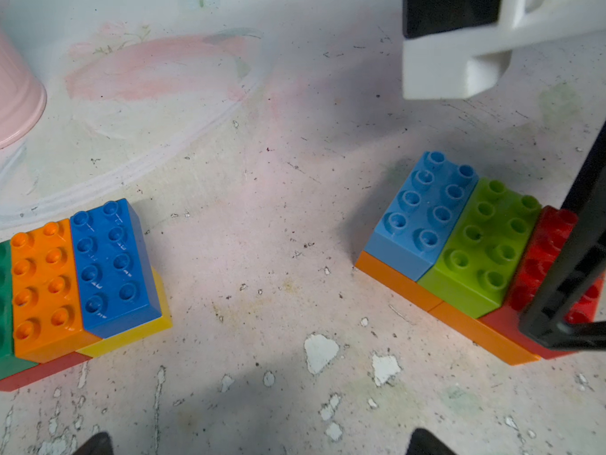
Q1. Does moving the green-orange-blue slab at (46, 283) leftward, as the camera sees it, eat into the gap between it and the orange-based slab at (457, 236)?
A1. No.

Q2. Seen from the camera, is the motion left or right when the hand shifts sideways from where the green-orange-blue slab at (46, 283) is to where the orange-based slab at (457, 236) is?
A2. Right.

